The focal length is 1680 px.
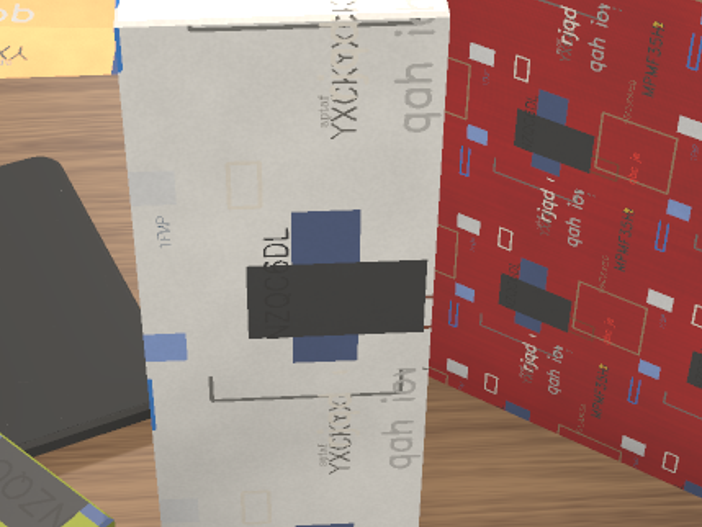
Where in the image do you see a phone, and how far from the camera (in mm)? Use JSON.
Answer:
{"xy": [25, 303], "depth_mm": 640}

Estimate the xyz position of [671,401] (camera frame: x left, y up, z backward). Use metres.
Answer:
(-0.107, -0.046, -0.564)

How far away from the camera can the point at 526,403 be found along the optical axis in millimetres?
605

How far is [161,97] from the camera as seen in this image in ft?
0.957

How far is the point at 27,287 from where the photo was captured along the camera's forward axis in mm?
647

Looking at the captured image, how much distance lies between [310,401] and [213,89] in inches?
3.24

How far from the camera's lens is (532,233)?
0.553 metres

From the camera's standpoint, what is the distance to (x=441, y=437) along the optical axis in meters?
0.604

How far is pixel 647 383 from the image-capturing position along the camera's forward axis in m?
0.566

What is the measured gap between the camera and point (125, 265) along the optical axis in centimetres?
66.9

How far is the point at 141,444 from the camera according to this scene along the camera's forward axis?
60.0cm

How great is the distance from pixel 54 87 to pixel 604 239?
0.316 metres

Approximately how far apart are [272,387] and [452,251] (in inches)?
9.58

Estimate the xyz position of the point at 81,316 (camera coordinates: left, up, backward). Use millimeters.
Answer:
(103, -20, -636)
